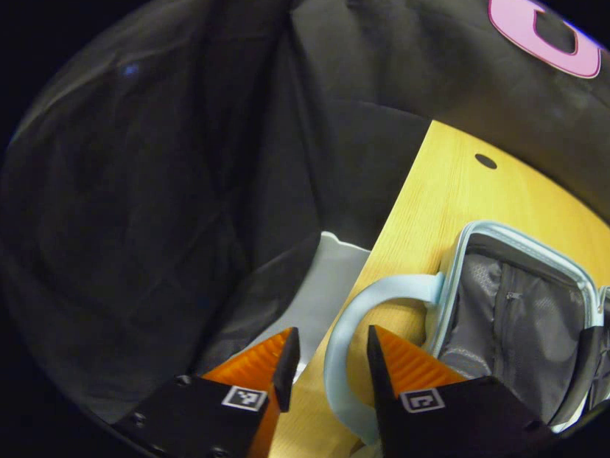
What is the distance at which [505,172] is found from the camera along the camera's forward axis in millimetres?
358

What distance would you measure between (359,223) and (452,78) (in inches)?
25.14

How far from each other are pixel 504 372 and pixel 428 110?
1.977 ft

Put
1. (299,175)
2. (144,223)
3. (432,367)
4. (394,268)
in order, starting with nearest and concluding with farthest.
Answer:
(432,367)
(394,268)
(144,223)
(299,175)

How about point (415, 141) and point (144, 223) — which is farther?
point (415, 141)

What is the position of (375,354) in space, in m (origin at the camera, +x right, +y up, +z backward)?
(0.033, -0.070, -0.097)

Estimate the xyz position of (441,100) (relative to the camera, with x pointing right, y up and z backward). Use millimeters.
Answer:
(310, 356, -413)

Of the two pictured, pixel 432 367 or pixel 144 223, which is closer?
pixel 432 367

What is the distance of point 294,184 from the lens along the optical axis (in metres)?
0.678

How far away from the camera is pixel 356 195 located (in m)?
0.752

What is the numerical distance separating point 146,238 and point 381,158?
0.602 metres

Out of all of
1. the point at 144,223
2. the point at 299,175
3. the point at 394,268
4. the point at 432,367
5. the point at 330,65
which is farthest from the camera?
the point at 299,175

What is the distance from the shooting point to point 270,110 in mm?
487

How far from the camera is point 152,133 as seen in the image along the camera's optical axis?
10.29 inches

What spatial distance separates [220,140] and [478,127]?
0.583m

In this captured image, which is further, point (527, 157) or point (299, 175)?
point (299, 175)

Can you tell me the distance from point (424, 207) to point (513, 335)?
8.53 inches

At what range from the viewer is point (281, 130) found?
0.550 m

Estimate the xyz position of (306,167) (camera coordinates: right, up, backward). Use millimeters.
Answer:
(2, 212, -691)

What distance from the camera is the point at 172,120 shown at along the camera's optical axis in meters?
0.282

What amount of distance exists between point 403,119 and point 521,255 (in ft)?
1.582

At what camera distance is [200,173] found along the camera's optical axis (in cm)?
38.9

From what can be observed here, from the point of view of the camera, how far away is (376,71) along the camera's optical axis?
42.5cm
